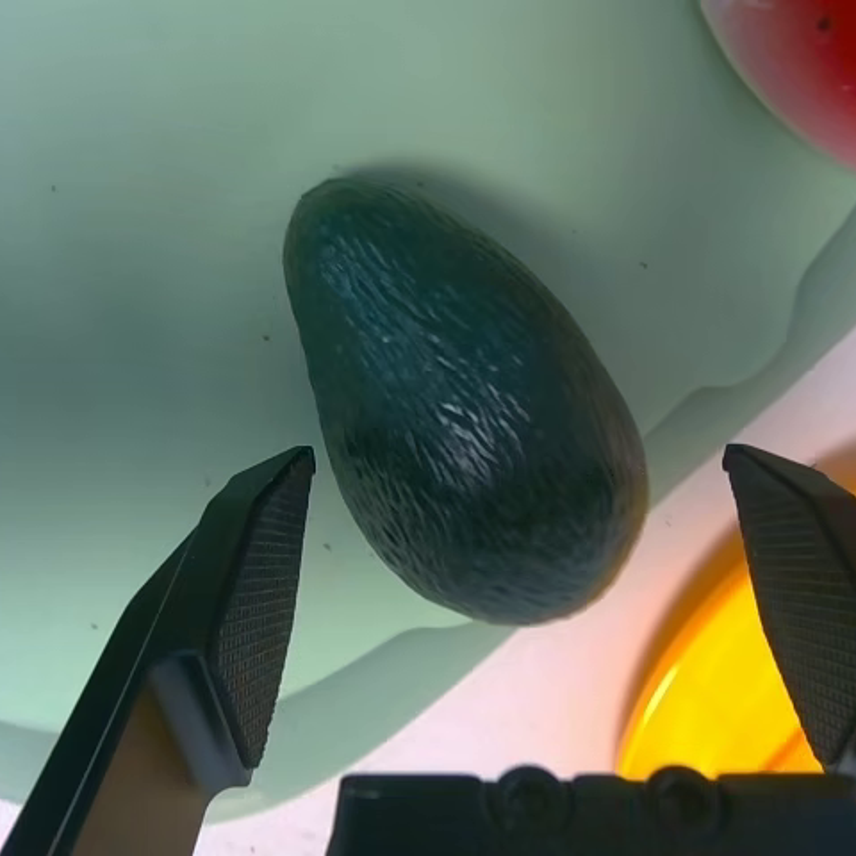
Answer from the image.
Looking at the image, the mint green plate located at (109, 156) is positioned relative to the avocado in this vertical direction: up.
The horizontal direction the mint green plate located at (109, 156) must move in the image to reach the avocado is right.
